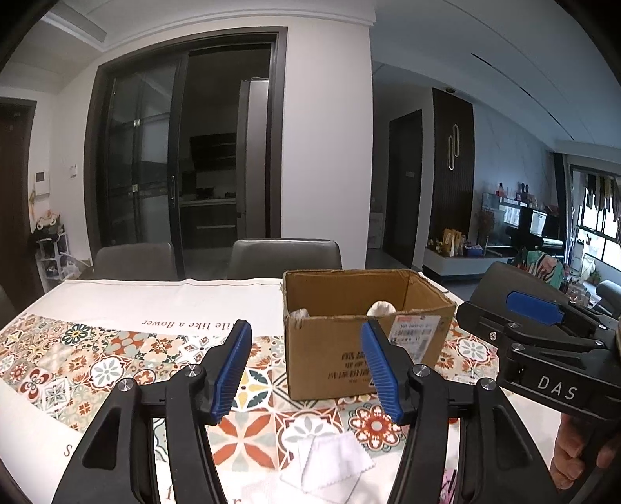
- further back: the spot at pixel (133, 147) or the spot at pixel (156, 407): the spot at pixel (133, 147)
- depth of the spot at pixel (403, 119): 282.6 cm
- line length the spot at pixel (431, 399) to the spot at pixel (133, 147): 198.6 cm
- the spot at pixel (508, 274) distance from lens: 52.2 cm
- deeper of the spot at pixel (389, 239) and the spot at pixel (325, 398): the spot at pixel (389, 239)
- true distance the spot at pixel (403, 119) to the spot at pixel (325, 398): 350.9 cm
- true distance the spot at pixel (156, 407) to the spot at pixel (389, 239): 376.6 cm
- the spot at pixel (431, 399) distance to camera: 6.0 cm
